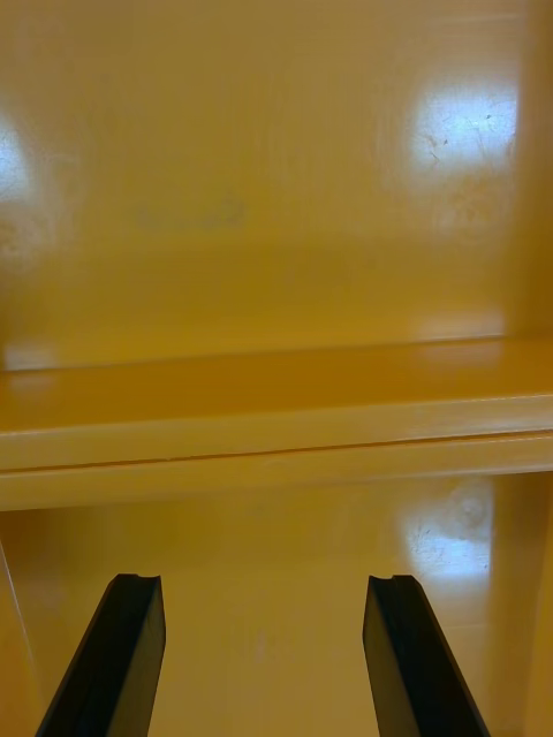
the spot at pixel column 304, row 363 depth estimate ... 205mm
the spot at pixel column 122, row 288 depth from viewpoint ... 208mm
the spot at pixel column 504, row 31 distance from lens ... 184mm
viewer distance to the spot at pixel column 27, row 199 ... 196mm
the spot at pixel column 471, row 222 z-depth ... 205mm
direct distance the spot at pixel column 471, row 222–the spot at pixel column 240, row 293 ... 110mm
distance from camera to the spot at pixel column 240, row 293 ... 210mm
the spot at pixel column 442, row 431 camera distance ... 163mm
